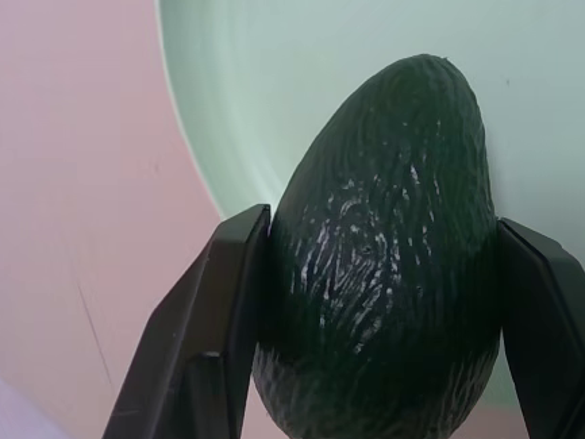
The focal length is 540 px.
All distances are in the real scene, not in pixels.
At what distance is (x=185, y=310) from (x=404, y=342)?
1.49 inches

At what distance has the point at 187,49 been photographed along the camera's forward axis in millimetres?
182

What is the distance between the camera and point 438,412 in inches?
3.85

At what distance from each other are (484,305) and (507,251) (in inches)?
0.56

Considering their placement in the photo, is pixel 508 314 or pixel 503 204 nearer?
pixel 508 314

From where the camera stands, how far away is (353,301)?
0.310 feet

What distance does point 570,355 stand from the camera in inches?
3.20

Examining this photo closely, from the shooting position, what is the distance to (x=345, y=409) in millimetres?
97

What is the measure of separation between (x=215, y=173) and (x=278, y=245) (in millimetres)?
93

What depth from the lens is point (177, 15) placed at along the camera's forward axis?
17.7cm

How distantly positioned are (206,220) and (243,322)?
0.135 m

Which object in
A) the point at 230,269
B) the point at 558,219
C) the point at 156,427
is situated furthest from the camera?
the point at 558,219

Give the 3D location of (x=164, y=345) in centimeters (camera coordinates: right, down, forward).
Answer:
(-1.9, 1.9, 8.3)

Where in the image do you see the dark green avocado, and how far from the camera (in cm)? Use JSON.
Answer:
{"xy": [377, 261], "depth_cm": 9.4}

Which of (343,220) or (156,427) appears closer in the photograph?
(156,427)

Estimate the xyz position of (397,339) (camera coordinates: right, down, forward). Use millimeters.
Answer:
(18, 21, 93)

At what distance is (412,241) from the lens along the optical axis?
94 millimetres

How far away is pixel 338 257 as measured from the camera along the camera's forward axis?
0.097 m
